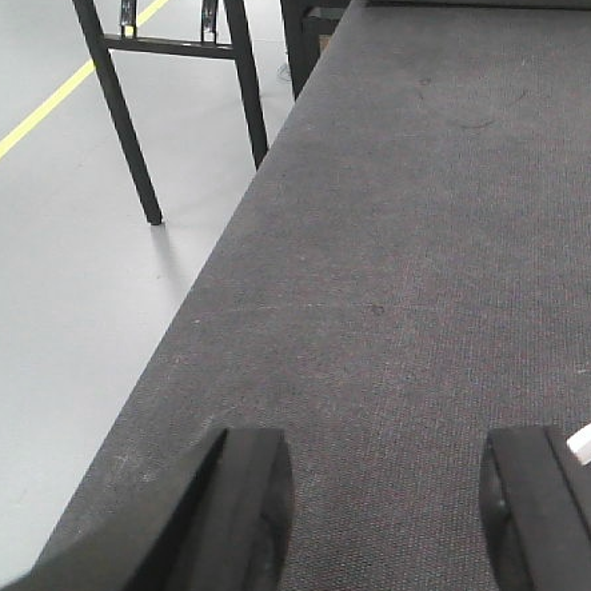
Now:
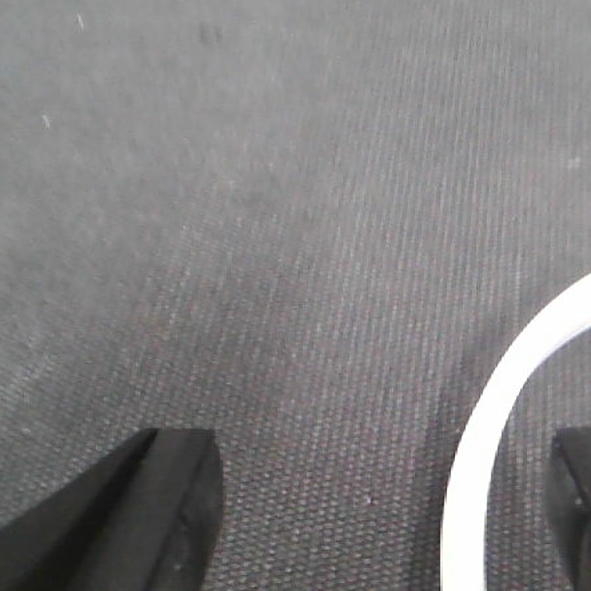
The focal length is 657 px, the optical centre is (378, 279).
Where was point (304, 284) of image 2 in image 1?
[440, 436]
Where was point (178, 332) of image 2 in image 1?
[378, 460]
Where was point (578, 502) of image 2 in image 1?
on the gripper
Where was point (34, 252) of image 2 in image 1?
[303, 422]
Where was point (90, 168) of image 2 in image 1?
[325, 380]
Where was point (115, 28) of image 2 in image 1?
[329, 309]
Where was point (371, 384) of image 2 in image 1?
hidden
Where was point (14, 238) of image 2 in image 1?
[292, 415]
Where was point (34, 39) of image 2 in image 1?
[288, 316]
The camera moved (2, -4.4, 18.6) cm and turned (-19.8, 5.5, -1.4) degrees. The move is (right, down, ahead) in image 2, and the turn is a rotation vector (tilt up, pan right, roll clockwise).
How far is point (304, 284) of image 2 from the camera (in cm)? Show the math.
Match in image 1: (440, 436)
Lens distortion: small
Corrected for the turn = (440, 436) rotated by (19.8, -5.5, 1.4) degrees = (374, 206)
Shift in y = 206 - 284 = -78 px
Pixels from centre = 206 - 279 = -73 px
Depth = (focal length × move down - pixels from centre × move ahead) / shift = (657 × (-4.4) - (-73) × 18.6) / (-78) = (-2890.8 - (-1357.8)) / (-78) = -1533 / (-78) = 19.7 cm
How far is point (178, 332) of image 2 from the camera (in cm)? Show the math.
Match in image 1: (378, 460)
Lens distortion: small
Corrected for the turn = (378, 460) rotated by (19.8, -5.5, 1.4) degrees = (314, 228)
Shift in x = 314 - 178 = 136 px
Pixels from centre = 314 - 378 = -64 px
Depth = (focal length × move right - pixels from centre × move ahead) / shift = (657 × 2 - (-64) × 18.6) / 136 = (1314 - (-1190.4)) / 136 = 2504.4 / 136 = 18.4 cm
